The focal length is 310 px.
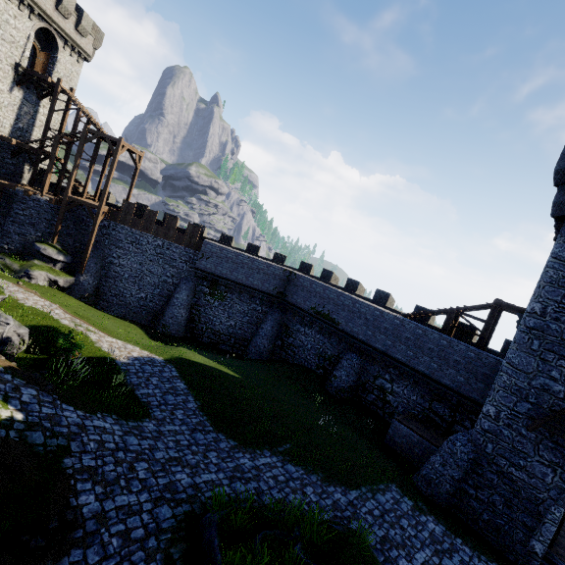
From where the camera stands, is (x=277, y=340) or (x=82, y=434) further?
(x=277, y=340)

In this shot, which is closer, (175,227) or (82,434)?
(82,434)

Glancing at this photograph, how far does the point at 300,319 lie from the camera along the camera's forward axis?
2667cm

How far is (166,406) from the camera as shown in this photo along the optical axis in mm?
13924

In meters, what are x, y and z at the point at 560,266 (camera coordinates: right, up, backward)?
(11.75, 0.69, -13.22)

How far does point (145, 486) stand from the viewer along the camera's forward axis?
9321 mm

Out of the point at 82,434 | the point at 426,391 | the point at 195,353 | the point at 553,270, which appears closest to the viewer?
the point at 82,434

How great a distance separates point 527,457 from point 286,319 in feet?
59.1

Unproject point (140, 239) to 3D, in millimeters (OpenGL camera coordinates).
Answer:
(-12587, 3810, -27836)

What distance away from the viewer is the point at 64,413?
9866mm

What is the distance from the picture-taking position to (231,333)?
1133 inches

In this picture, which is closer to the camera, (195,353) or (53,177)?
(195,353)

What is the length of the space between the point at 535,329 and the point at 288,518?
40.9ft

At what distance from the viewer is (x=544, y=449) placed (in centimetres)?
1275

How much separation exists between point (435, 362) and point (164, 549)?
16287 mm

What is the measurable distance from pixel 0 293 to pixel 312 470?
51.3 ft

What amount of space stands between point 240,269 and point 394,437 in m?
17.1

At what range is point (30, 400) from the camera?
30.8ft

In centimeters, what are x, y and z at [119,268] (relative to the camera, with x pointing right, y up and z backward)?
(-1462, 130, -2813)

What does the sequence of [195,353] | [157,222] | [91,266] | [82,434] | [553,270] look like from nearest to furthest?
[82,434]
[553,270]
[195,353]
[91,266]
[157,222]

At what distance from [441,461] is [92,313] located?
2507cm

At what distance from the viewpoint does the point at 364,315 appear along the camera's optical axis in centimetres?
2226

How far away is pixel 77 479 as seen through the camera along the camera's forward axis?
332 inches
